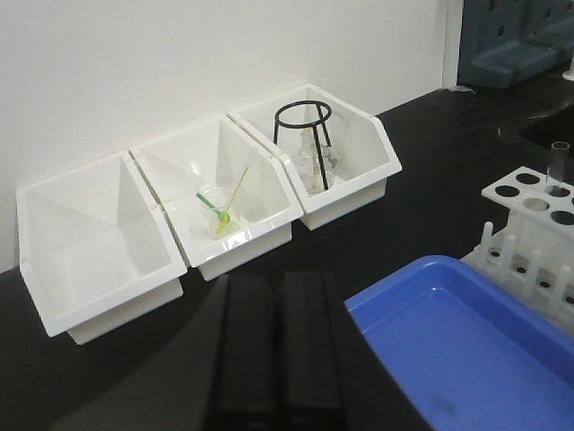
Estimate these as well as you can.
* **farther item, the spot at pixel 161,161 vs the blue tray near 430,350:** The spot at pixel 161,161.
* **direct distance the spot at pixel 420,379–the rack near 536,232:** 18.5 cm.
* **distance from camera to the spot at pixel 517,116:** 78.4 cm.
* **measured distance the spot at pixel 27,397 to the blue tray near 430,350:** 42.7 cm.
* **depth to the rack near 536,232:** 44.6 cm.
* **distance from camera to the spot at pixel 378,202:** 65.0 cm.
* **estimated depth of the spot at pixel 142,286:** 49.8 cm.
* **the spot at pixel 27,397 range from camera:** 48.0 cm.
